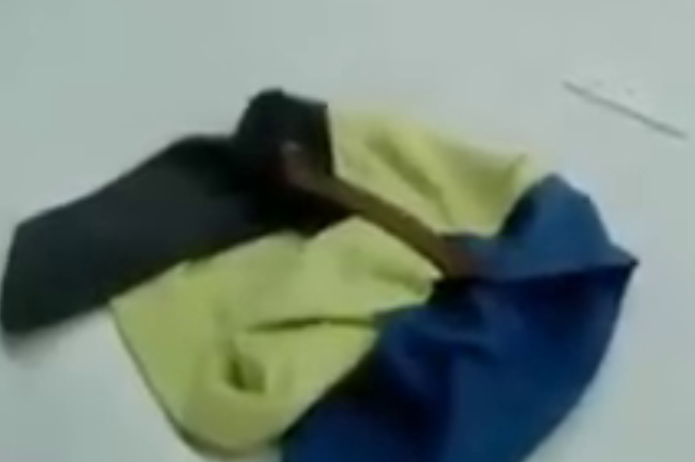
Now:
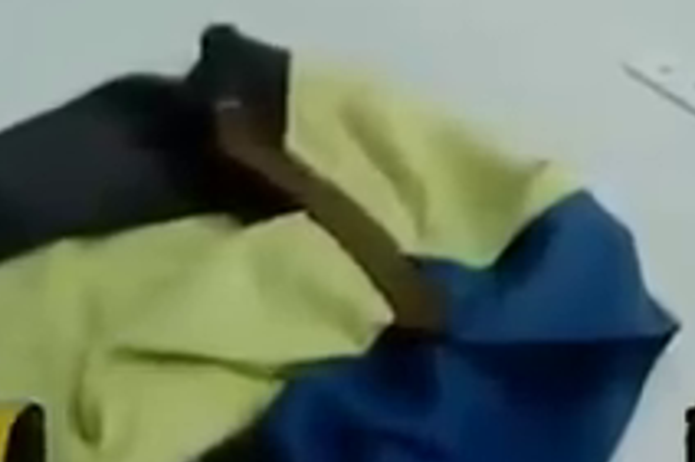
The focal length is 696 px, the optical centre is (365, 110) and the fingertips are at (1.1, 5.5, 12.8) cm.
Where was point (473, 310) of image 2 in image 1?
[493, 261]
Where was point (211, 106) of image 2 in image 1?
[279, 150]
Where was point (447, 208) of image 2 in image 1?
[460, 198]
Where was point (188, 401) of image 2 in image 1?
[321, 347]
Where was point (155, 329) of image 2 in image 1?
[278, 307]
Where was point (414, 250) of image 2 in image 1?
[444, 230]
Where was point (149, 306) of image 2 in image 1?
[263, 296]
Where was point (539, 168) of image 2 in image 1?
[518, 162]
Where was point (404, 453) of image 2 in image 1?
[471, 359]
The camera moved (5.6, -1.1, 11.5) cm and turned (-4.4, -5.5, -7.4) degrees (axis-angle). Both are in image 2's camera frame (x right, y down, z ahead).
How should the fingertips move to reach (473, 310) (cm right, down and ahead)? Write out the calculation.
Same point in image 1: (493, 261)
Lens distortion: small
With the camera's turn undone = (493, 261) rotated by (4.4, 5.5, 7.4) degrees = (544, 228)
Parallax in y = 228 - 310 = -82 px
Pixels from centre = 228 - 110 = 118 px
Depth = (focal length * move down - pixels from centre * move ahead) / parallax = (696 * (-1.1) - 118 * 11.5) / (-82) = (-765.6 - 1357) / (-82) = -2122.6 / (-82) = 25.9 cm
Right of the camera ~ 4.2 cm
Down from the camera ~ 7.8 cm
Offset = (right, down, depth) - fingertips = (4.2, 7.8, 25.9) - (1.1, 5.5, 12.8) = (3.1, 2.3, 13.1) cm
Would closing now pinch that exact spot? no
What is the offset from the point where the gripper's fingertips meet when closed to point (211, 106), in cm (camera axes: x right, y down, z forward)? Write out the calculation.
Same point in image 1: (279, 150)
Lens distortion: small
With the camera's turn undone = (279, 150) rotated by (4.4, 5.5, 7.4) degrees = (345, 89)
Parallax in x = 345 - 211 = 134 px
Pixels from centre = 345 - 365 = -20 px
Depth = (focal length * move right - pixels from centre * move ahead) / parallax = (696 * 5.6 - (-20) * 11.5) / 134 = (3897.6 - (-230)) / 134 = 4127.6 / 134 = 30.8 cm
Right of the camera = (x - centre x) * depth / focal length = (211 - 365) * 30.8 / 696 = -6.8 cm
Down from the camera = (y - centre y) * depth / focal length = (106 - 110) * 30.8 / 696 = -0.2 cm
Offset = (right, down, depth) - fingertips = (-6.8, -0.2, 30.8) - (1.1, 5.5, 12.8) = (-7.9, -5.7, 18.0) cm
Would closing now pinch that exact spot? no
